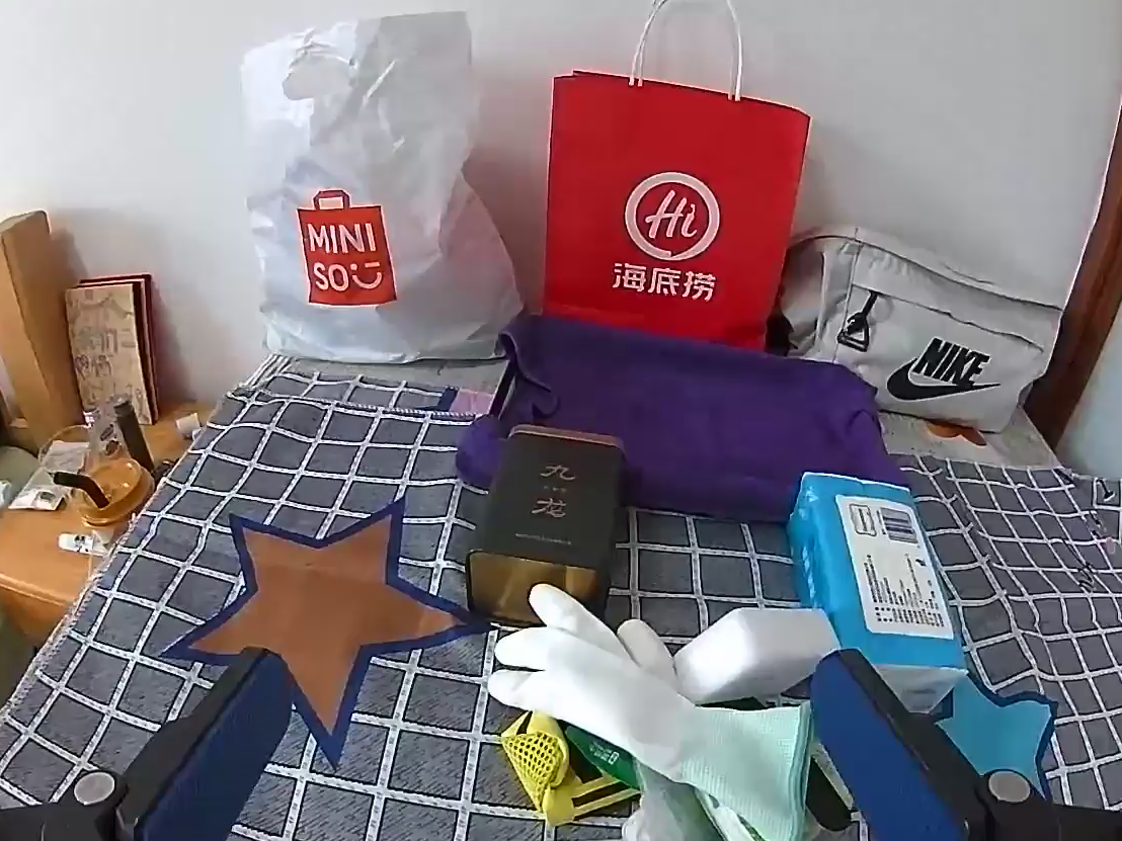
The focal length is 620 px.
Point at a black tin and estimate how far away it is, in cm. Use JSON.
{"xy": [549, 521], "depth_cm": 35.0}
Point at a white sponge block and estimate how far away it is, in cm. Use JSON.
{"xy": [751, 650], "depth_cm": 27.0}
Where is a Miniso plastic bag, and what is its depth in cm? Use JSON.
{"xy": [362, 197], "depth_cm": 44.0}
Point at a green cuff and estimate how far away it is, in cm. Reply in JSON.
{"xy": [755, 769], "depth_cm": 24.1}
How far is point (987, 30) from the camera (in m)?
0.434
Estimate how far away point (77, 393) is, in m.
0.745
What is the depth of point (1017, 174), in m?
0.534
